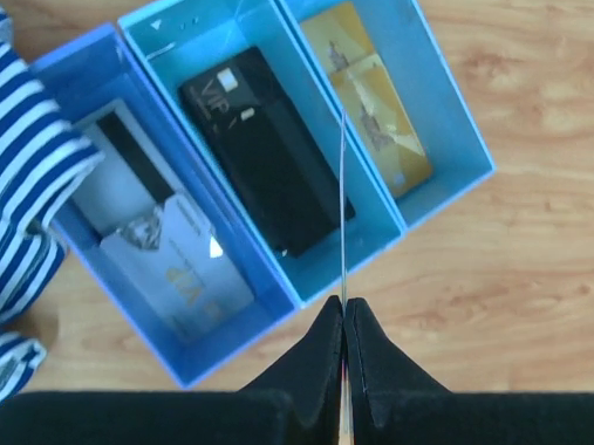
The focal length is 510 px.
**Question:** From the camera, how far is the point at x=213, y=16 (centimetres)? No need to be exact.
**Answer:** 31 centimetres from the camera.

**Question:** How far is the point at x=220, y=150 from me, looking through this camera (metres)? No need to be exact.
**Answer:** The depth is 0.32 metres.

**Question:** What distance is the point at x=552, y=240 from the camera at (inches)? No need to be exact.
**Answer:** Around 16 inches.

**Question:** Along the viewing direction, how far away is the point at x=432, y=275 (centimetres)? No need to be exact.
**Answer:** Around 38 centimetres.

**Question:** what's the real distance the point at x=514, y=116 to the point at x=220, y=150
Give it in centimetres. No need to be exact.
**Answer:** Approximately 24 centimetres.

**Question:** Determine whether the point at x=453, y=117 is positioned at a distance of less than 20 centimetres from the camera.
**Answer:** No.

